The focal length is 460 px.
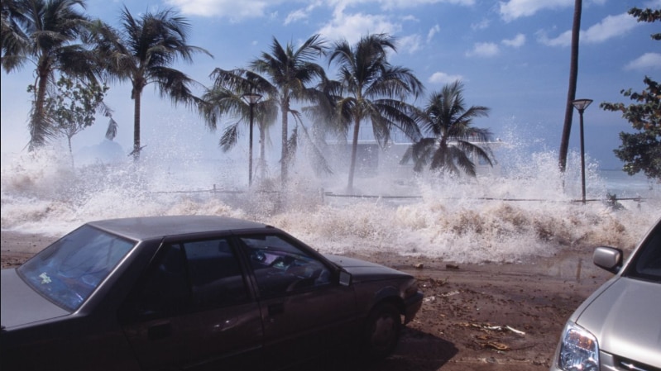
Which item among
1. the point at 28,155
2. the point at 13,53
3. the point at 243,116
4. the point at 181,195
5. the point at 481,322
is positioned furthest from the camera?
the point at 243,116

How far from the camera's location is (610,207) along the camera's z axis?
46.5ft

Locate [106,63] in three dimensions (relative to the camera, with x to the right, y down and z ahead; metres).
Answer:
(-9.60, -5.24, 19.48)

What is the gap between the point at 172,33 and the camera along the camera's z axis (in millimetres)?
21438

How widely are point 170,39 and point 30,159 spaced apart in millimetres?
14600

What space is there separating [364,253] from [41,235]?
797cm

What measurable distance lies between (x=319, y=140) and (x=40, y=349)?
73.3ft

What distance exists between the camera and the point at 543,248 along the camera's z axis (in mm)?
11016

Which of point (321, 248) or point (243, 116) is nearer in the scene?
point (321, 248)

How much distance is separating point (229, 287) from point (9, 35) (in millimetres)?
11646

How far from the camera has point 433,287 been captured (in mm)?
6926

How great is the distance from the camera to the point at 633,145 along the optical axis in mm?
14414

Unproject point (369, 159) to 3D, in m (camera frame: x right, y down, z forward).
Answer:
(2.72, -1.85, 31.83)

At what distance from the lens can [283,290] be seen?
11.6ft

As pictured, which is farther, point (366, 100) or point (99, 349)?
point (366, 100)

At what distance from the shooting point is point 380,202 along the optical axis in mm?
15172

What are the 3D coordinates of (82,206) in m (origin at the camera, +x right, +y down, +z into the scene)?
(-8.15, 0.68, 14.95)

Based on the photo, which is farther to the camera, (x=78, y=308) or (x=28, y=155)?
(x=28, y=155)

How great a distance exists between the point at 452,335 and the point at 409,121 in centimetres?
2025

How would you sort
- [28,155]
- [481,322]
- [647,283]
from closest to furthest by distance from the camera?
[647,283] < [481,322] < [28,155]

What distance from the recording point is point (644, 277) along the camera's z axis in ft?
11.5

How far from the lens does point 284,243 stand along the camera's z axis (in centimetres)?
380

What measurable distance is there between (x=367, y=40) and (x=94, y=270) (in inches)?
880
